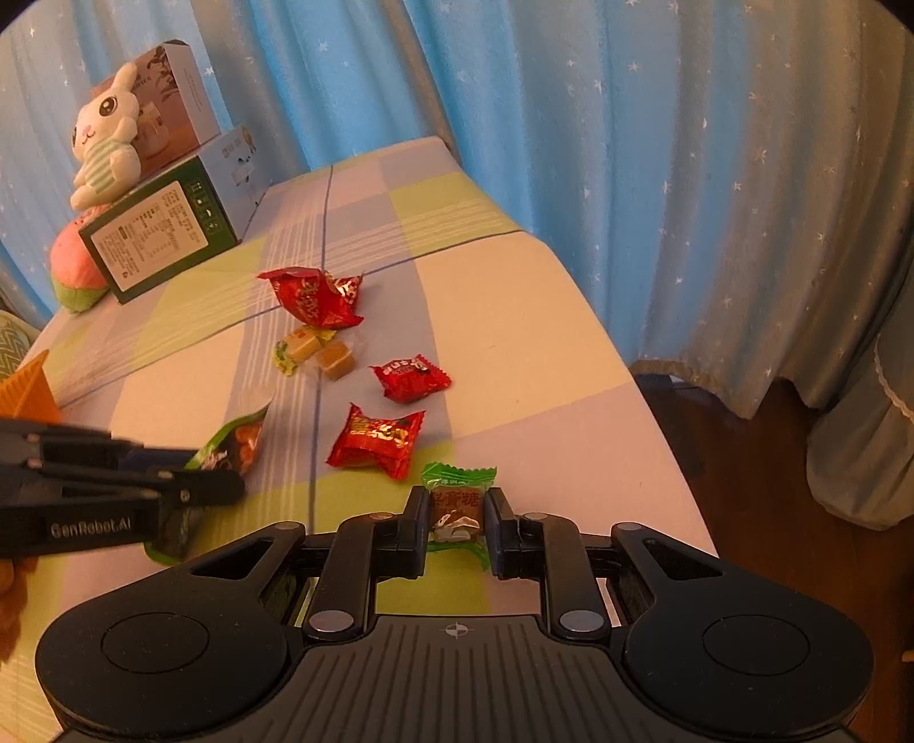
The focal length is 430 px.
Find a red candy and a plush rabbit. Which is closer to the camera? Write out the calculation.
Red candy: at (407, 380), depth ≈ 22.5 cm
Plush rabbit: at (115, 176), depth ≈ 34.3 cm
Depths: 22.5 < 34.3
Closer: red candy
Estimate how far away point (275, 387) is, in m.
0.265
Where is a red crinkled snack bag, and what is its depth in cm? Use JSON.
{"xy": [321, 300], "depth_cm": 26.8}
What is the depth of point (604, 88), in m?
0.510
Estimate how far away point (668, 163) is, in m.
0.641
